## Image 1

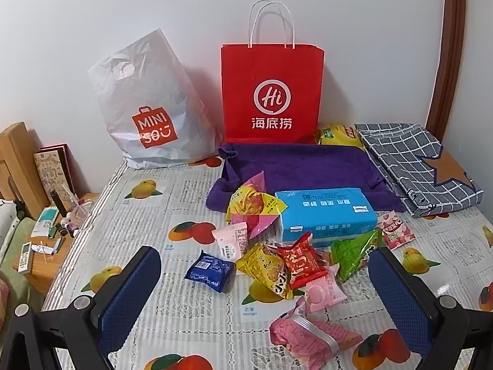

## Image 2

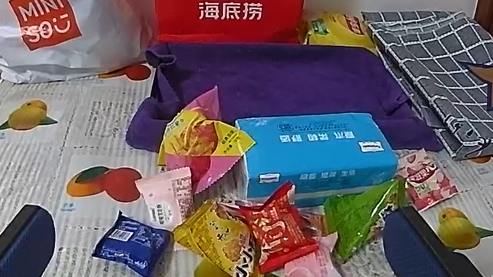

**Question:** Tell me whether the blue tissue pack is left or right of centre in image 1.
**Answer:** Right

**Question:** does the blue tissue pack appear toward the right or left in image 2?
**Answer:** Right

